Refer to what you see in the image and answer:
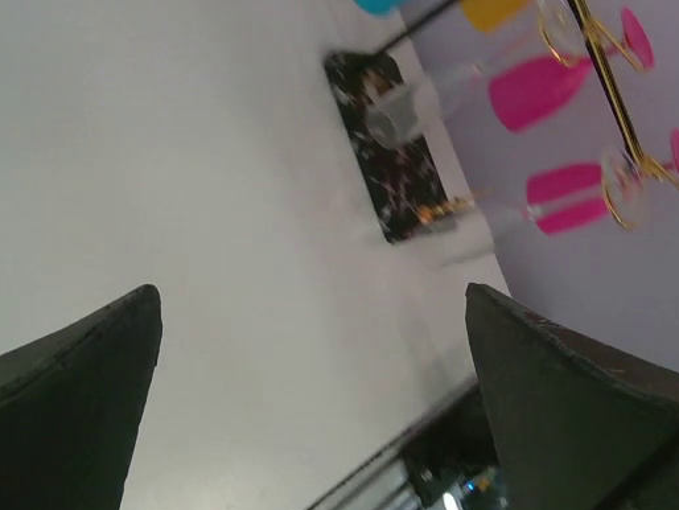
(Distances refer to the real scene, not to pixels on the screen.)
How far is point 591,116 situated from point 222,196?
1.777ft

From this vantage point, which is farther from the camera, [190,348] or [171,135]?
[171,135]

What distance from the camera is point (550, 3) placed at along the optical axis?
428mm

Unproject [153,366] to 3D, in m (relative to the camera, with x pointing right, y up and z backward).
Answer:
(-0.052, -0.031, -0.142)

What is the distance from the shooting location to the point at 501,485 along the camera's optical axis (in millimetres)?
670

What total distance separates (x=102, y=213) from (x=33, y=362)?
359mm

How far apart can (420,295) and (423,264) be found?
45 millimetres

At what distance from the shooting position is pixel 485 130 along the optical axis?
83.2 cm

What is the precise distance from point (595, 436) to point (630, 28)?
616mm

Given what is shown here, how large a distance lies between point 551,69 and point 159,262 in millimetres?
503

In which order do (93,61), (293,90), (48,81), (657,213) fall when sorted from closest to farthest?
(48,81)
(93,61)
(293,90)
(657,213)

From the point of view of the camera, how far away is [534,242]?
84.1cm

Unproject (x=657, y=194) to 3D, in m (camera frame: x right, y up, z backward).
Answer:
(0.435, 0.083, -0.712)

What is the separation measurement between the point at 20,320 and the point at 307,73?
43.3 cm

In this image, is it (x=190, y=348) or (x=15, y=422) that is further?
(x=190, y=348)

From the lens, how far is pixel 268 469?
458 mm

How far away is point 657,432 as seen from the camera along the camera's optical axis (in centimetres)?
6.8

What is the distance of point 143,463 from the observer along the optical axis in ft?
1.271

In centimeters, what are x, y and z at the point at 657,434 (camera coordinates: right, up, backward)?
(4.1, -2.3, -6.8)

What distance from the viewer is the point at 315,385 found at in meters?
0.518

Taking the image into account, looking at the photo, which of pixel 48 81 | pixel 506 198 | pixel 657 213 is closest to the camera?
pixel 48 81

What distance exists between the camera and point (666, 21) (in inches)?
25.81

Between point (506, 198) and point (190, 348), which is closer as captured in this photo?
point (190, 348)
